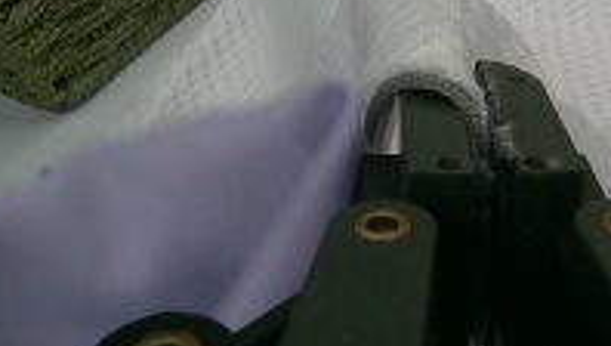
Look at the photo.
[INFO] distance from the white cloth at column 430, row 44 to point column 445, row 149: 3 centimeters
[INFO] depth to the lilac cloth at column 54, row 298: 22 centimeters
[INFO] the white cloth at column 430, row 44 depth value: 11 centimeters
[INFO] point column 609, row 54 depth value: 21 centimeters
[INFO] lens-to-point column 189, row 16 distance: 31 centimeters
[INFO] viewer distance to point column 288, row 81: 26 centimeters
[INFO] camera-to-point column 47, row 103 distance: 29 centimeters
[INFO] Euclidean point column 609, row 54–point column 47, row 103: 22 centimeters
